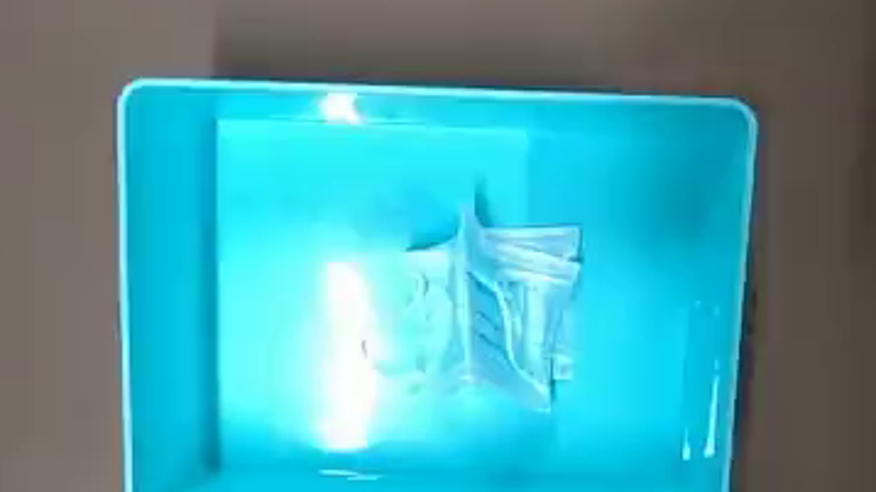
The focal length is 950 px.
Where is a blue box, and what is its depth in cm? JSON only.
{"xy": [263, 439], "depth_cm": 60.2}
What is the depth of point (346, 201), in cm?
57.9
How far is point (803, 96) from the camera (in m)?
0.565
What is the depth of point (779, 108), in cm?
56.7
